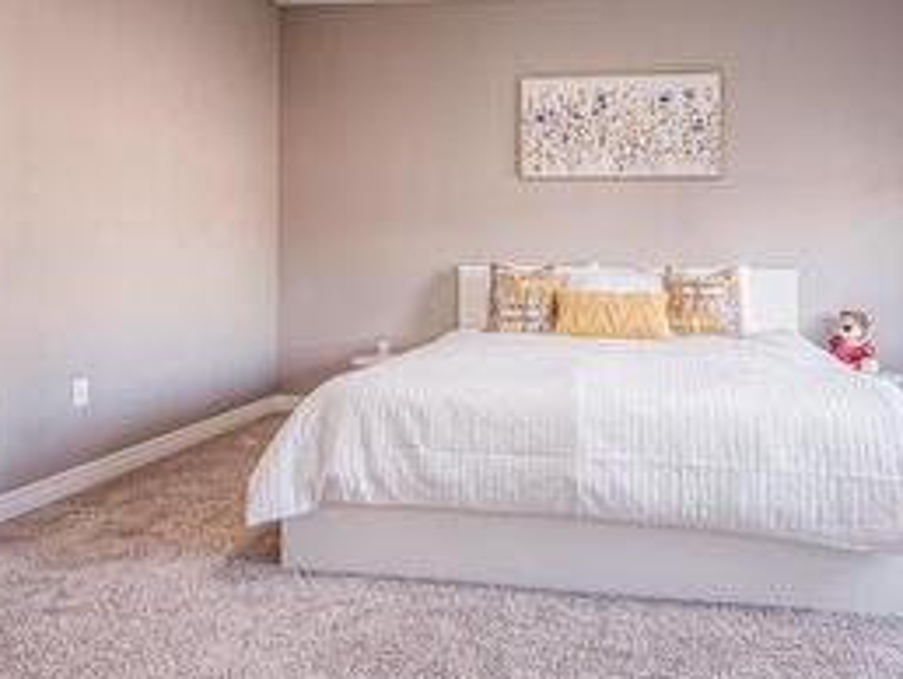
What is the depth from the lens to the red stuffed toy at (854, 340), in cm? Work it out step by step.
Edges: (854, 309), (854, 369)
True span across the view ≈ 31.4 cm
Apparent span = 369 - 309 = 60 px
Focal length ≈ 660 px
Depth = focal length * true span / apparent span = 660 * 31.4 / 60 = 345.4 cm
